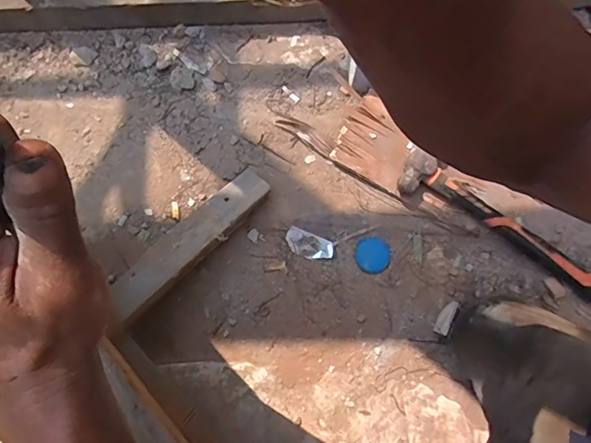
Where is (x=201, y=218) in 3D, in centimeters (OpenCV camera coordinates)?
(-13.9, -0.5, 68.7)

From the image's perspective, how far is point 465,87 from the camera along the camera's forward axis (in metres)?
0.21

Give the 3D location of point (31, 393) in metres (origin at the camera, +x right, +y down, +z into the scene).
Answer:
(-0.118, 0.077, 0.207)

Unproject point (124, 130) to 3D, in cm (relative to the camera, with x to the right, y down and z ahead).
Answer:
(-28.5, -15.2, 77.4)

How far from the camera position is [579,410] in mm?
495

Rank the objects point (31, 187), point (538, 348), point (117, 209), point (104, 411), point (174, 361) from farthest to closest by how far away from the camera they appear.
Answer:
point (117, 209)
point (174, 361)
point (538, 348)
point (104, 411)
point (31, 187)

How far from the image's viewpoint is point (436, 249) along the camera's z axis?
75.0cm

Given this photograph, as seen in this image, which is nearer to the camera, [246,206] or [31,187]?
[31,187]

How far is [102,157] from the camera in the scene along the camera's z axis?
2.501 feet

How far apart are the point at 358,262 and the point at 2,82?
0.68 m

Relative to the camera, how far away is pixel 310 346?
70.0 cm

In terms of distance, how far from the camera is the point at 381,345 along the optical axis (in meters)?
0.70

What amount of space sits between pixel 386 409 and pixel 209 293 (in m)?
0.31

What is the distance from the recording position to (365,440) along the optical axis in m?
0.66

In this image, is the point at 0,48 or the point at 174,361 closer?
the point at 174,361

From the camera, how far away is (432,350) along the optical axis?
70.1 centimetres

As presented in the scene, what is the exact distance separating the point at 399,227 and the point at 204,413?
0.40 m

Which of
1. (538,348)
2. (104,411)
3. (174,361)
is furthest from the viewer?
(174,361)

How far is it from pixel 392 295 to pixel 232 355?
261 mm

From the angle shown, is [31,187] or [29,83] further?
[29,83]

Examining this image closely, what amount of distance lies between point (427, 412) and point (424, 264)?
21.7cm

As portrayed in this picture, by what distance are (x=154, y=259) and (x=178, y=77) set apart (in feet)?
1.11

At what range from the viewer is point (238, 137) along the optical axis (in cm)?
77.3
